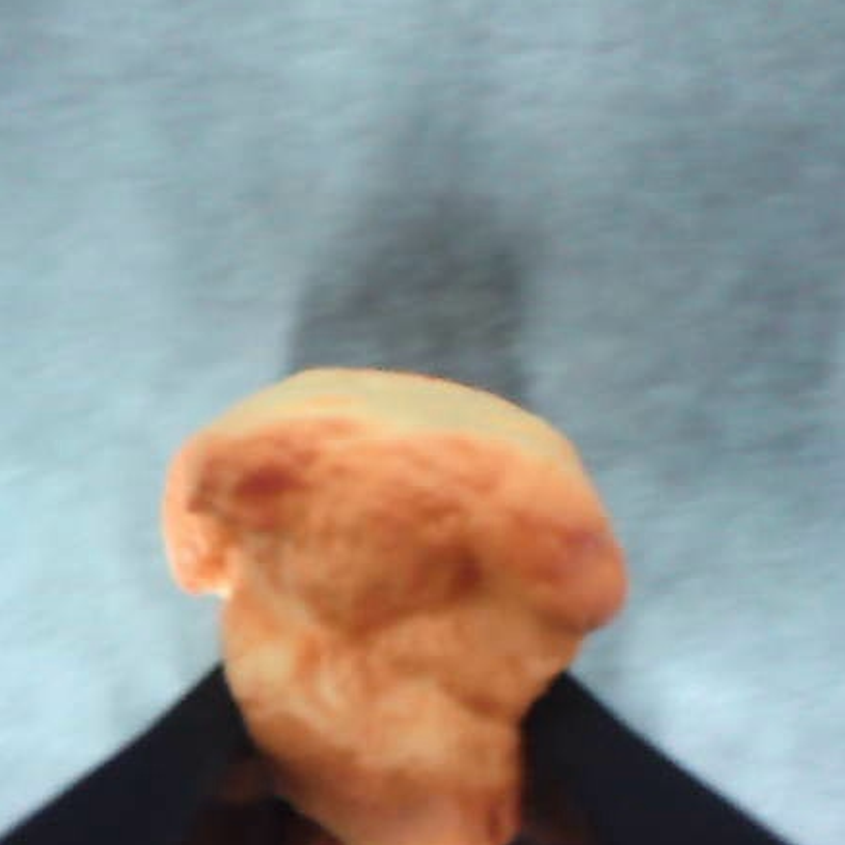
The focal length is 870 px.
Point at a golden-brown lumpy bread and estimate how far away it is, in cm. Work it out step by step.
Position in the image: (402, 541)
Opposite edges: (233, 692), (604, 514)
Size in the image = √((604 - 233)² + (692 - 514)²) = 411 px
Physical size ≈ 4.0 cm
Distance = focal length · physical size / size in the image = 870 · 4.0 / 411 = 8.5 cm
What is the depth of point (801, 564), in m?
0.120
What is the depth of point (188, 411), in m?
0.134
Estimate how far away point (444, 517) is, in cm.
8.1
